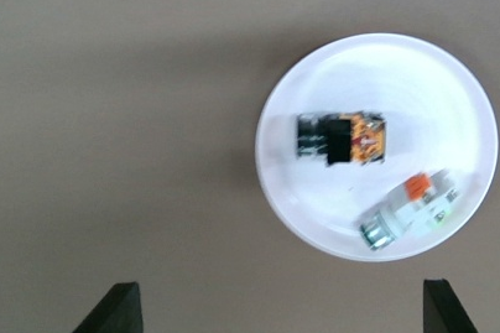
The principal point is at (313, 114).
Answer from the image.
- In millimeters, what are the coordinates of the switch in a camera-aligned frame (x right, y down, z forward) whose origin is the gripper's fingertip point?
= (30, -41, 194)
